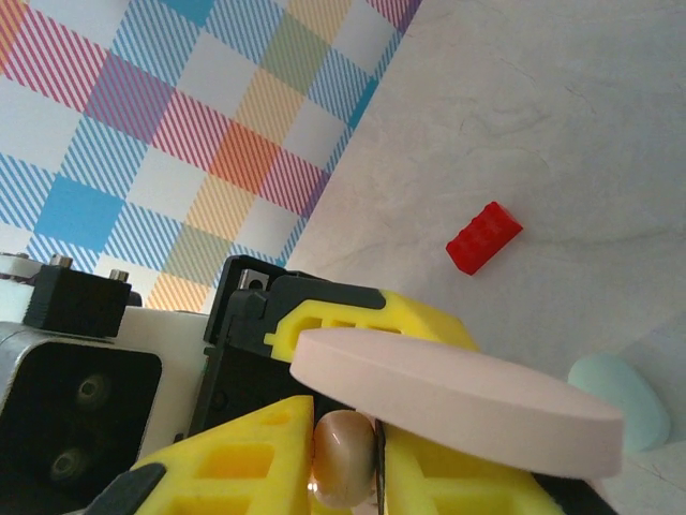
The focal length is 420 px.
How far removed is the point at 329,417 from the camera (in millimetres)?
90

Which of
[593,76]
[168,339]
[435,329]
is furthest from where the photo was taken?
[593,76]

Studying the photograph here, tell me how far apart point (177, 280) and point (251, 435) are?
0.654 meters

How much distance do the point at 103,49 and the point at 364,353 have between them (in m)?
0.620

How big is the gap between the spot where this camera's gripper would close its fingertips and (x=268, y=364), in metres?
0.061

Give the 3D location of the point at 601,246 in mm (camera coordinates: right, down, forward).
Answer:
(197, -9, 311)

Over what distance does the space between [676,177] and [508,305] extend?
0.147 m

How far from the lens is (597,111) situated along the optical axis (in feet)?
1.147

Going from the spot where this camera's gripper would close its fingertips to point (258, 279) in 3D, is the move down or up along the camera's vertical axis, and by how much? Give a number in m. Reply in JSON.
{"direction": "up", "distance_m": 0.027}

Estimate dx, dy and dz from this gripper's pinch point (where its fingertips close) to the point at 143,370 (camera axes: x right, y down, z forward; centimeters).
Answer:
(-5.5, -0.4, 2.3)

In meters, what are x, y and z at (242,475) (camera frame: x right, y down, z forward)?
(-0.016, 0.037, 0.072)

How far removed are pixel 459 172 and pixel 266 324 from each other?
375 millimetres

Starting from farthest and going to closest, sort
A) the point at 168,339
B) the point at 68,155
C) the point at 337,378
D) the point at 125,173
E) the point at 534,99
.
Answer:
1. the point at 125,173
2. the point at 68,155
3. the point at 534,99
4. the point at 168,339
5. the point at 337,378

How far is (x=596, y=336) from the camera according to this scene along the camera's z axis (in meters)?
0.294

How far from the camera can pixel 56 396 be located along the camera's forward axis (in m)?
0.097

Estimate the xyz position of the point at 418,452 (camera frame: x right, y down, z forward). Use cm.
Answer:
(1.3, 3.1, 6.7)

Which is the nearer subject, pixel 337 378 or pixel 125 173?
pixel 337 378

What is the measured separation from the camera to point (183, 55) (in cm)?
57.2

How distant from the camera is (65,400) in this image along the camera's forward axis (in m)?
0.098

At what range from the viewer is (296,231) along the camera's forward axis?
743 mm

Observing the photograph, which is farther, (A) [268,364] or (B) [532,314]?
(B) [532,314]

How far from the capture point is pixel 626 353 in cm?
27.6

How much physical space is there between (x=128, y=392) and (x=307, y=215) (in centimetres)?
64.0

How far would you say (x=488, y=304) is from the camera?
37.1 cm

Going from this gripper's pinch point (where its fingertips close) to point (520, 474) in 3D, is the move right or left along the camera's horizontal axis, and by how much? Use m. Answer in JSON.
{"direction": "right", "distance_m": 0.024}

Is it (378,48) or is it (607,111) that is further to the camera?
(378,48)

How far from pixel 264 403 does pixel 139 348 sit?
4.6 cm
